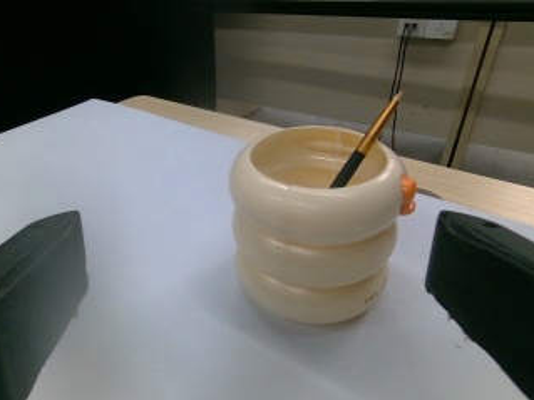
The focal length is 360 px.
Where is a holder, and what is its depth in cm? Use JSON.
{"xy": [317, 226], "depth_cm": 18.0}
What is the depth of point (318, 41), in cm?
142.2
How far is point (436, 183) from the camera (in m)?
0.387
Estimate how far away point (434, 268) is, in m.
0.083
